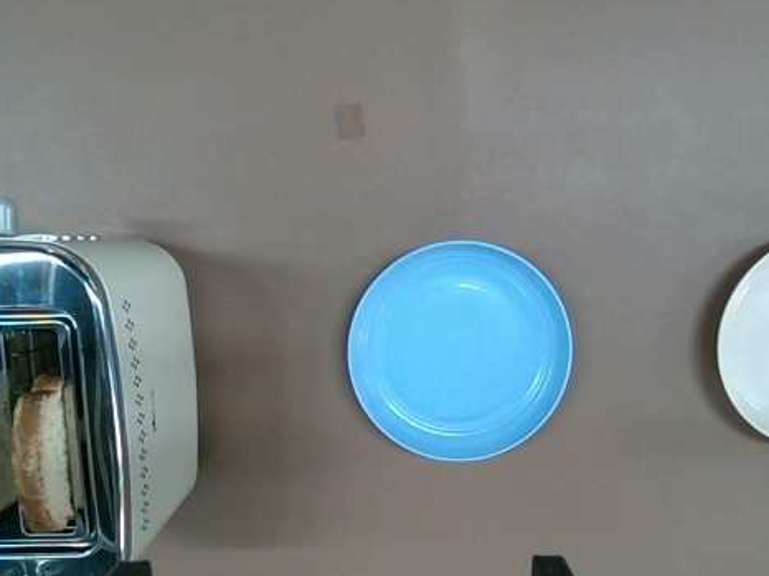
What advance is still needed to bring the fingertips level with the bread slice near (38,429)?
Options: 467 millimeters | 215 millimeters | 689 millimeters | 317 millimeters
215 millimeters
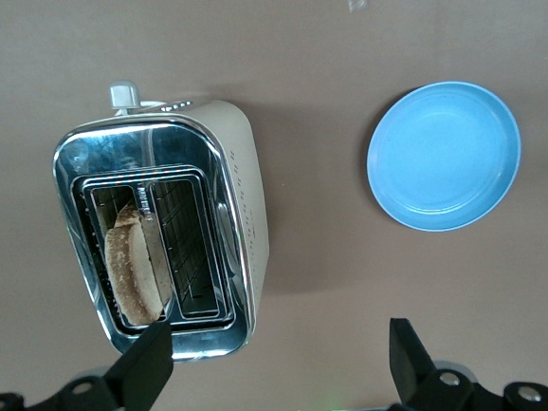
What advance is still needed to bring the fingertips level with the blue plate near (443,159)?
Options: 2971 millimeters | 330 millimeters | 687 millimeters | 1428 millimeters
330 millimeters
